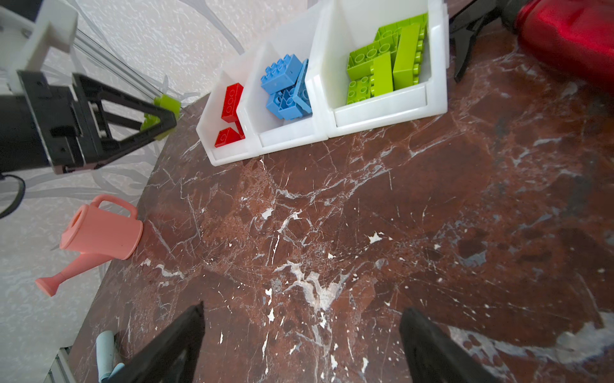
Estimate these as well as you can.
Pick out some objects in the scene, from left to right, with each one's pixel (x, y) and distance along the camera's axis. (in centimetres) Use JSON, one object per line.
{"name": "pink watering can", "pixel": [101, 236], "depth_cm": 47.6}
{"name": "light blue plastic object", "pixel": [105, 343], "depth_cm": 39.3}
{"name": "white divided bin", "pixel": [210, 123], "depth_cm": 39.3}
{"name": "red toy block", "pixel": [228, 135], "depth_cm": 38.0}
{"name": "red toy block", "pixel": [233, 92], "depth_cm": 41.1}
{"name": "blue toy block", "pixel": [274, 101], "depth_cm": 32.6}
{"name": "light blue plastic object", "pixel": [282, 74], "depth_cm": 28.5}
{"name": "blue toy block", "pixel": [288, 109], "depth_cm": 30.3}
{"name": "white divided bin", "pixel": [296, 37], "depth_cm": 33.7}
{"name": "blue toy block", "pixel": [300, 95], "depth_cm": 28.9}
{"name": "white divided bin", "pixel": [349, 26], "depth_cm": 30.7}

